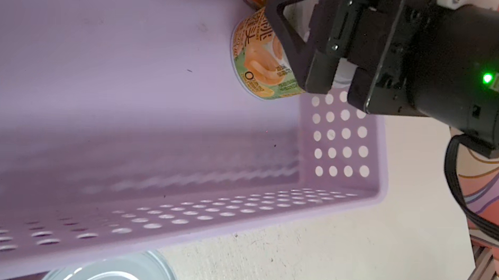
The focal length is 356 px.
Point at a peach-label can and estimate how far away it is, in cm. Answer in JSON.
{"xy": [257, 63], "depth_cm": 27.5}
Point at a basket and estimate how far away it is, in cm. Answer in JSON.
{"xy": [347, 197], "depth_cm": 26.1}
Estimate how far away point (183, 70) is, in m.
0.26
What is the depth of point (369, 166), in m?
0.28
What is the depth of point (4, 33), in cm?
19.2
